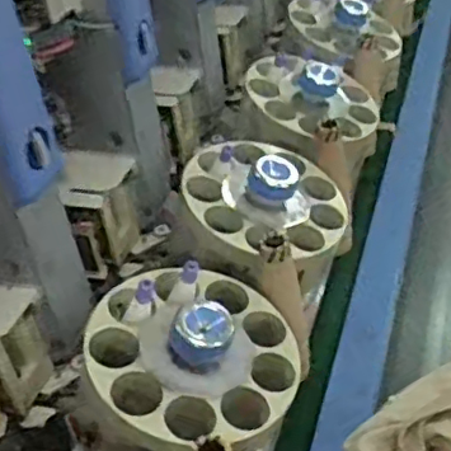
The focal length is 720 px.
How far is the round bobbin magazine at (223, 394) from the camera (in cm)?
84.3
